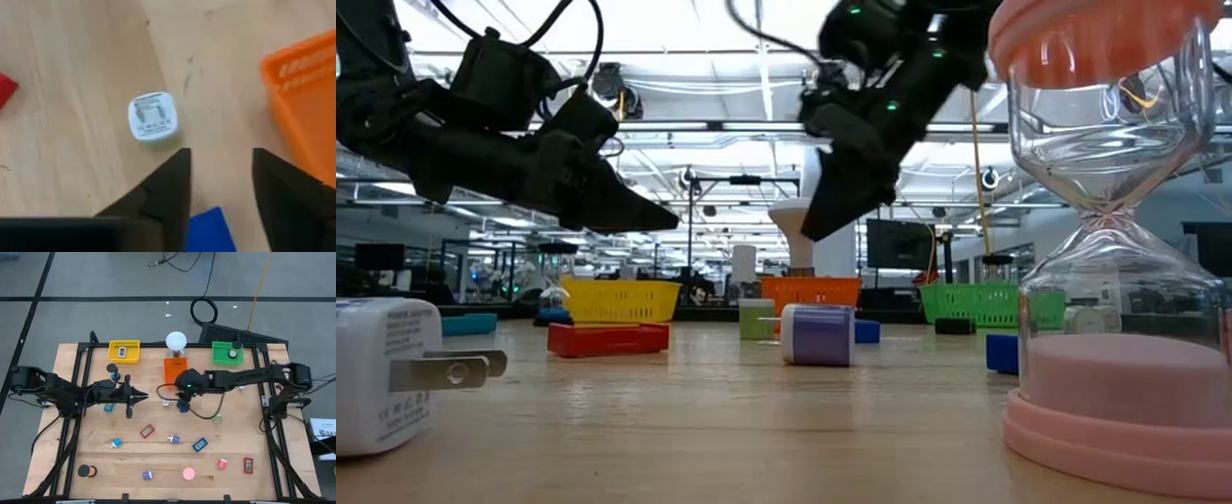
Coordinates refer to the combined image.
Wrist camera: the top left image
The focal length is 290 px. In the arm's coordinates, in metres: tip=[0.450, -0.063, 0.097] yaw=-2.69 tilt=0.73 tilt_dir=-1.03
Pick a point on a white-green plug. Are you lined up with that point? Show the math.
White-green plug: pixel (152, 116)
Where the gripper would land if it went straight down: (217, 185)
Offset right in the picture ≈ -0.039 m
Offset up in the picture ≈ 0.038 m
Picture right, in the arm's axes = (cos(yaw), sin(yaw)) = (cos(-2.69), sin(-2.69)) = (-0.900, -0.436)
Picture up, in the arm's axes = (-sin(yaw), cos(yaw)) = (0.436, -0.900)
Move = offset right × picture right + offset up × picture up = -0.039 × (-0.900, -0.436) + 0.038 × (0.436, -0.900) = (0.052, -0.017) m
New position = tip + move = (0.450, -0.063) + (0.052, -0.017) = (0.502, -0.080) m
Distance to move = √(0.052² + (-0.017)²) = 0.055 m
Lined up (within 0.02 m)? 0.055 ≥ 0.02, so no
